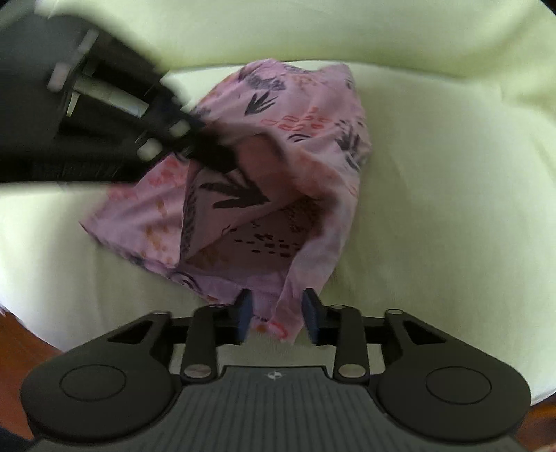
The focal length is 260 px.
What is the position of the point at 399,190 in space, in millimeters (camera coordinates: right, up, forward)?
(109, 40, 203)

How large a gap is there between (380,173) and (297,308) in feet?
0.481

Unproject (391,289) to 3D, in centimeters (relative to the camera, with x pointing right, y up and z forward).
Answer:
(8.2, -3.7, 16.6)

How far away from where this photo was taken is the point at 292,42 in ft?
1.153

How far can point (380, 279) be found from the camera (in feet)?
0.564

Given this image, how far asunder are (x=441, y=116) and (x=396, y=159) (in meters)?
0.134

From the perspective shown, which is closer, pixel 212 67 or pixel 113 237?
pixel 113 237

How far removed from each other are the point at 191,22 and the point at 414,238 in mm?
485

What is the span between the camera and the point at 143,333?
76mm

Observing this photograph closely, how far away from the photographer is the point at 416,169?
0.214 meters

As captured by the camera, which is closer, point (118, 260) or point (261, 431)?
point (261, 431)

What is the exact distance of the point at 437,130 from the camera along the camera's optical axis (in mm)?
245

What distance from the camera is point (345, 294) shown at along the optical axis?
0.176 m

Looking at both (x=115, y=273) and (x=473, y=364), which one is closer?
(x=473, y=364)

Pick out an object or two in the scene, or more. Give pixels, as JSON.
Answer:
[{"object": "garment", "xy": [306, 115]}]

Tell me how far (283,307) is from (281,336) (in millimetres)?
21

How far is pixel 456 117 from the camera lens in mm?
259

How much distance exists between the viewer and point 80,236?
0.237 metres
